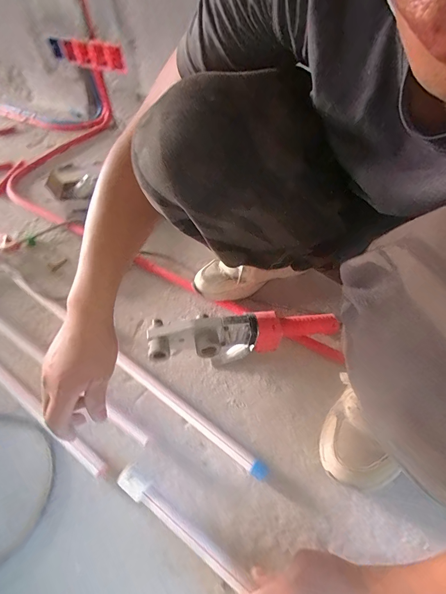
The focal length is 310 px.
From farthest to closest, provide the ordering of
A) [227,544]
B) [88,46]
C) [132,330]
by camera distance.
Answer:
[88,46], [132,330], [227,544]

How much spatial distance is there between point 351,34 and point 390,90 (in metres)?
0.047

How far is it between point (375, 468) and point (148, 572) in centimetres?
31.6

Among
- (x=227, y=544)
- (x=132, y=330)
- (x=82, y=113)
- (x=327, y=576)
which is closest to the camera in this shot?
(x=327, y=576)

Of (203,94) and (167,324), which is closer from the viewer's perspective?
(203,94)

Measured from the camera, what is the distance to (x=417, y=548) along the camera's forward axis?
38.4cm

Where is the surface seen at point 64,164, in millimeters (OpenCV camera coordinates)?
(-563, -471, 1101)

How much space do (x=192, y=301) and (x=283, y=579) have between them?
1.543 feet

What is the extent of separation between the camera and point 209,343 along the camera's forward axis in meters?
0.504

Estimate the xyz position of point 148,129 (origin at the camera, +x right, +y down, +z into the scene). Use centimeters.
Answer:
(-6.1, -13.6, 25.1)

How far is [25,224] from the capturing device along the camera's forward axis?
2.842ft

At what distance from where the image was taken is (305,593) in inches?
11.75

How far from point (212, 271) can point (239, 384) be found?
0.803 feet

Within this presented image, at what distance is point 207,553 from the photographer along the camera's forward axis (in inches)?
13.97

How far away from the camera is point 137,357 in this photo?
576 millimetres

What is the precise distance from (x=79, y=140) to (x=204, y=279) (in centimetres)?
104.4

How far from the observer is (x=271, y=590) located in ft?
1.017

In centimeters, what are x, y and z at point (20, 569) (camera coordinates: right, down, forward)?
(-24.8, 33.4, 37.9)

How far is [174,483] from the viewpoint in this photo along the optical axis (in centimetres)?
43.2

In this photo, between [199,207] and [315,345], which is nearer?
[199,207]

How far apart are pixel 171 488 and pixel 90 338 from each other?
0.785 feet

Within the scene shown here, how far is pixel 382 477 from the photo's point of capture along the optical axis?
1.340 ft

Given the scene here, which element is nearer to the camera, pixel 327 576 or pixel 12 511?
pixel 327 576
